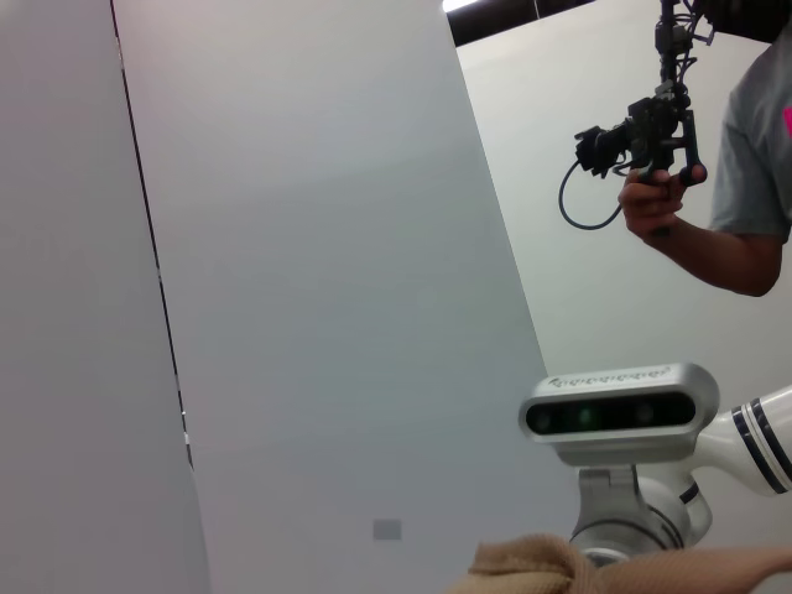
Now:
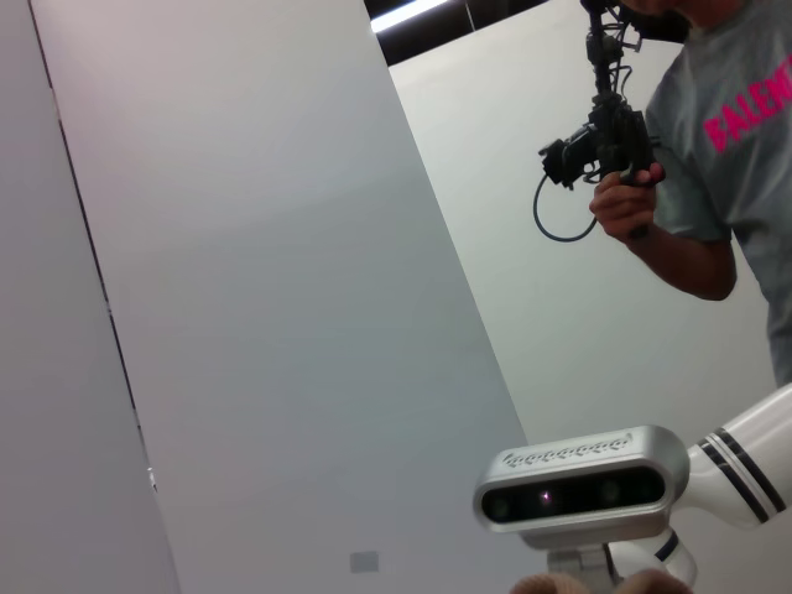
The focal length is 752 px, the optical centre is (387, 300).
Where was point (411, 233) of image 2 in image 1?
[461, 208]
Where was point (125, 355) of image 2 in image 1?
[169, 307]
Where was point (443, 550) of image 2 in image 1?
[467, 527]
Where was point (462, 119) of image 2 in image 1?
[519, 107]
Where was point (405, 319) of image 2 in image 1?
[448, 294]
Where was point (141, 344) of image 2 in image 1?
[186, 297]
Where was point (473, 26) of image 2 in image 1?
[538, 14]
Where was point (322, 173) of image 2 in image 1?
[377, 141]
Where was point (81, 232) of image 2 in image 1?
[135, 182]
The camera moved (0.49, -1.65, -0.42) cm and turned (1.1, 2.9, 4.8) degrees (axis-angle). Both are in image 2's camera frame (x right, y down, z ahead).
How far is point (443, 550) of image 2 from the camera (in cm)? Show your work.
Same point in image 1: (467, 527)
Lens distortion: small
Without the rotation = (467, 527) rotated by (-1.1, -2.9, -4.8) degrees = (448, 536)
Parallax in y = 536 - 550 = -14 px
Pixels from centre = 536 - 300 = 236 px
Depth = (focal length × move down - pixels from centre × move ahead) / parallax = (752 × (-1.65) - 236 × (-0.42)) / (-14) = (-1240.8 - (-99.12)) / (-14) = -1141.68 / (-14) = 81.5 cm
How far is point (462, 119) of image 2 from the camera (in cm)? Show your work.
Same point in image 1: (519, 107)
Lens distortion: small
Without the rotation = (519, 107) rotated by (-1.1, -2.9, -4.8) degrees = (464, 115)
Parallax in y = 115 - 119 = -4 px, too small to triangulate
Estimated depth ≈ 320.2 cm
